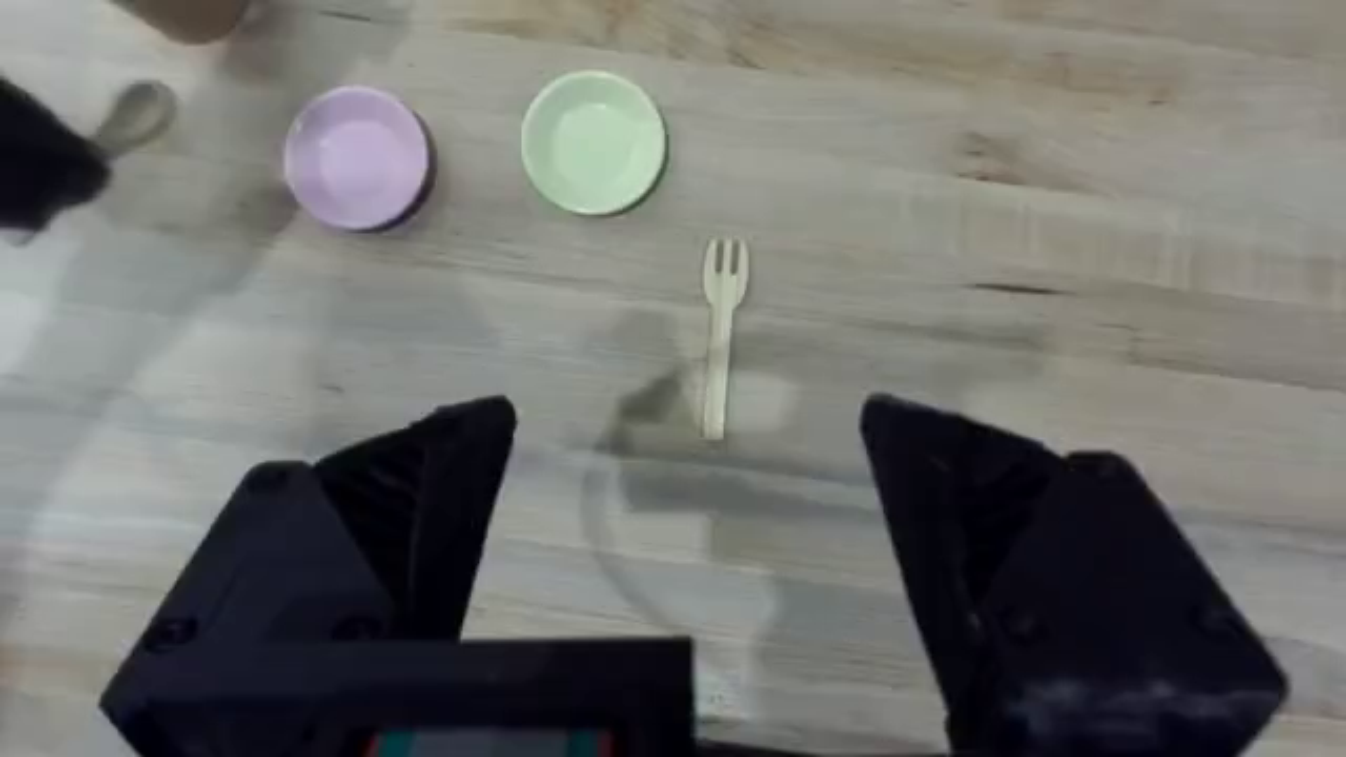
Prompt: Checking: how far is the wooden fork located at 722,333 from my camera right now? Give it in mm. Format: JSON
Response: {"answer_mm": 430}

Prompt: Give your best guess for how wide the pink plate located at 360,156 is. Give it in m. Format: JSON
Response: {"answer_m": 0.085}

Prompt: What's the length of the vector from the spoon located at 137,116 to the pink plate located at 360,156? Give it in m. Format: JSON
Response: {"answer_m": 0.132}

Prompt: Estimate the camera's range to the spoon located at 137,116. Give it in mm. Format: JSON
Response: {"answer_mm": 436}

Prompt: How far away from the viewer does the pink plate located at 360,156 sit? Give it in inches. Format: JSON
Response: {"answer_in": 16.9}

